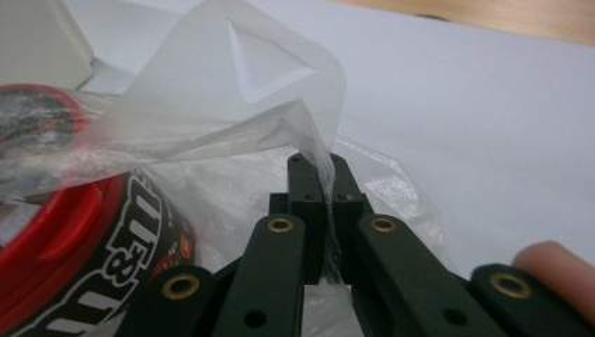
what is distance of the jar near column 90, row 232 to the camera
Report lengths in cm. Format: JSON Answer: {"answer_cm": 6.9}
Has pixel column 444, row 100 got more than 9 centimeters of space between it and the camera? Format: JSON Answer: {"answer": true}
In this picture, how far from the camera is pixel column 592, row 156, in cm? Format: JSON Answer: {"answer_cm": 13.4}
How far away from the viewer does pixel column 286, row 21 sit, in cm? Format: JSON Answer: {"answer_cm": 22.1}
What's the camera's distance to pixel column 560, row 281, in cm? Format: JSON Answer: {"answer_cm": 5.5}
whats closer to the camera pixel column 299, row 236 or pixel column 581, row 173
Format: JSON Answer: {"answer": "pixel column 299, row 236"}
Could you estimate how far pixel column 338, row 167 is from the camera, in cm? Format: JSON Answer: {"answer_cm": 9.6}
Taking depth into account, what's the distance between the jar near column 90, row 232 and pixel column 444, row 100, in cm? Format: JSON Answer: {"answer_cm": 16.4}
